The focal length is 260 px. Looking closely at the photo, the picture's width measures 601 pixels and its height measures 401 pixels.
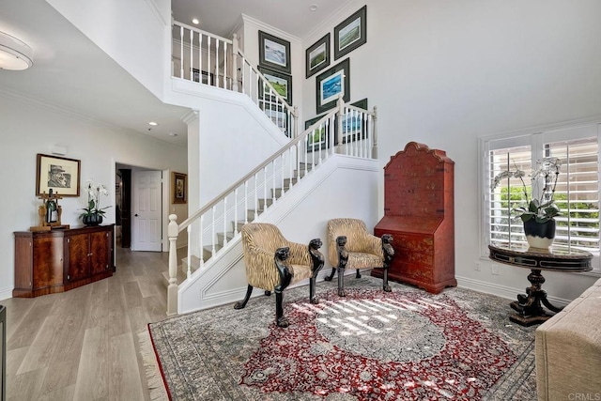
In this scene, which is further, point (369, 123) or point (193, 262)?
point (369, 123)

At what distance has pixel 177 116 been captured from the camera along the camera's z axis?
4.32 metres

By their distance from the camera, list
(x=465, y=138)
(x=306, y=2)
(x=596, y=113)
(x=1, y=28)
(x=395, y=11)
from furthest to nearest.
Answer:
1. (x=306, y=2)
2. (x=395, y=11)
3. (x=465, y=138)
4. (x=596, y=113)
5. (x=1, y=28)

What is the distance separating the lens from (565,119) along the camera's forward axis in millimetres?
2781

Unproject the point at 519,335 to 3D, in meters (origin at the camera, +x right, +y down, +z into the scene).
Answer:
(1.89, 1.16, 2.27)

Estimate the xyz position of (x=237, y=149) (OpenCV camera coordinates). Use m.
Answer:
(-1.05, -0.84, 4.36)

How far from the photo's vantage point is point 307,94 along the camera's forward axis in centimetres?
632

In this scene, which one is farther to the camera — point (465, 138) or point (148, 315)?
point (465, 138)

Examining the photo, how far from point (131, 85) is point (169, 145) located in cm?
355

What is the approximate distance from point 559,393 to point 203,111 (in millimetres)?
4433

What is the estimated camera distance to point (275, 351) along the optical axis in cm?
206

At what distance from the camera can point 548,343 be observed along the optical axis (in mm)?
1051

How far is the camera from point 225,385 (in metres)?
1.70

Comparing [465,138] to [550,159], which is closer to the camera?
[550,159]

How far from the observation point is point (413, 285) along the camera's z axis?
141 inches

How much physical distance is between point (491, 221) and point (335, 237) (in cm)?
197

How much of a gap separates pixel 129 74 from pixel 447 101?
13.4 feet

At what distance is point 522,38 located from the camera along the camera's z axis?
3041mm

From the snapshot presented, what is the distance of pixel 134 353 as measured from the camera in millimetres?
2100

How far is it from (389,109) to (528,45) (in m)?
1.88

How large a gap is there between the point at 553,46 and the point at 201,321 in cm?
467

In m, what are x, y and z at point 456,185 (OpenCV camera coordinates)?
(2.18, -0.21, 3.67)

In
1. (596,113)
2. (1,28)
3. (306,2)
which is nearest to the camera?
(1,28)
